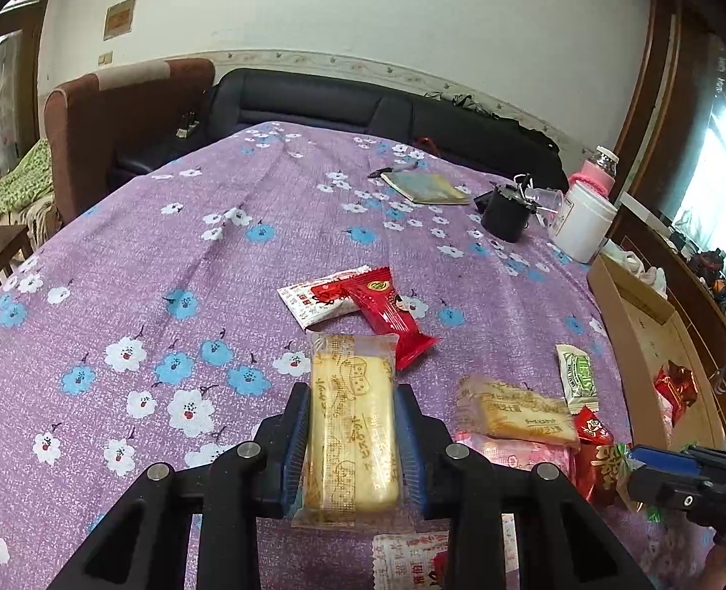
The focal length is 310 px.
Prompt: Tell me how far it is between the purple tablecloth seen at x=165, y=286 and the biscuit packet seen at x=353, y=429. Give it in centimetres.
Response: My estimate is 15.1 centimetres.

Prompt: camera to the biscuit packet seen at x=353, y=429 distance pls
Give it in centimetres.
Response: Roughly 10.7 centimetres from the viewpoint.

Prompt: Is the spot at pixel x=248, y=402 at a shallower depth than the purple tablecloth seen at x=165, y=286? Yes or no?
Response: yes

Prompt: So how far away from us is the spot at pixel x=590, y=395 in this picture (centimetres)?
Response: It's roughly 17.3 centimetres from the lens.

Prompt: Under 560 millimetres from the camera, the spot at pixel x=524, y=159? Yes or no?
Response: no

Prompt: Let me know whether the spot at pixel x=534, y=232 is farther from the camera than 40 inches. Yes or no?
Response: no

